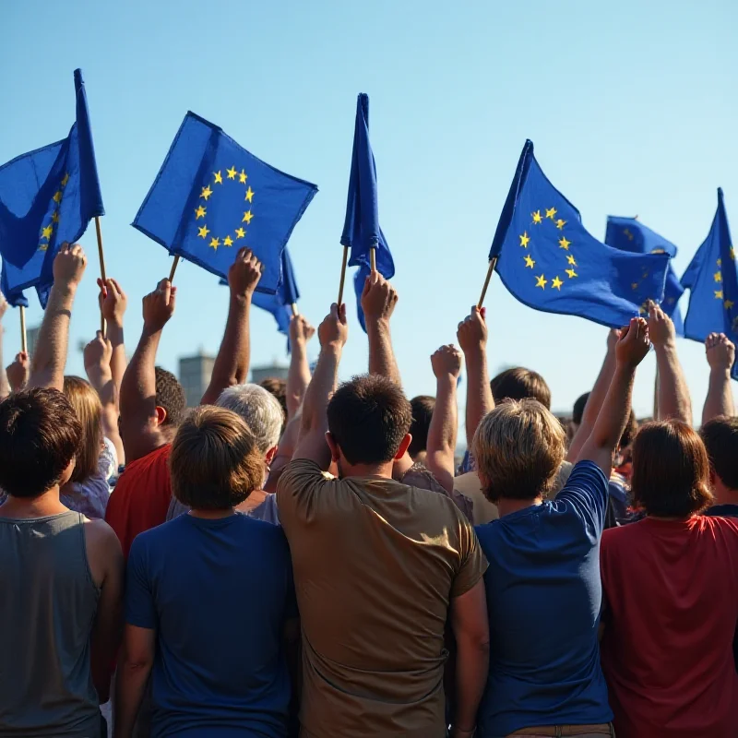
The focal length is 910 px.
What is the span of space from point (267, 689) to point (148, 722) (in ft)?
1.77

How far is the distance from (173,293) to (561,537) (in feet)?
9.59

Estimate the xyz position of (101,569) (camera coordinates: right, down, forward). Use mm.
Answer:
(-1051, 787, 3562)

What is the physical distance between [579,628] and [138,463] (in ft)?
7.20

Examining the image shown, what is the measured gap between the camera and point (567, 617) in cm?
370

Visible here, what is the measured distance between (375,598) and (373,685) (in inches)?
13.1

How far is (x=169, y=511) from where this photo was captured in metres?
4.17

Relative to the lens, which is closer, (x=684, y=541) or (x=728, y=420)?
(x=684, y=541)

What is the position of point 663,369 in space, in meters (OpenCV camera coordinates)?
(1.89, 0.00, 5.82)

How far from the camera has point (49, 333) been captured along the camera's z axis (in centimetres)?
480

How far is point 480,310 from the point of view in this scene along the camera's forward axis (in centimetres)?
579

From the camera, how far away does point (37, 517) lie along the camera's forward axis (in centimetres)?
356

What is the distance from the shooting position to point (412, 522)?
3.54 meters

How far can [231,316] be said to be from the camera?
5.59 metres

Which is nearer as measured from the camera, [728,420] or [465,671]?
[465,671]

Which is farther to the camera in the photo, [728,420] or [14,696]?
[728,420]

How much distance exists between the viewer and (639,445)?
4082 mm

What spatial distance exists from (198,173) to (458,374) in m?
2.65

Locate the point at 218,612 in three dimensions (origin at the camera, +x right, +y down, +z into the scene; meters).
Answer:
(-0.59, 0.95, 3.55)

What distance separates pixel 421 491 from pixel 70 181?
419 centimetres

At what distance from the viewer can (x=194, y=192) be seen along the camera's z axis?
665cm
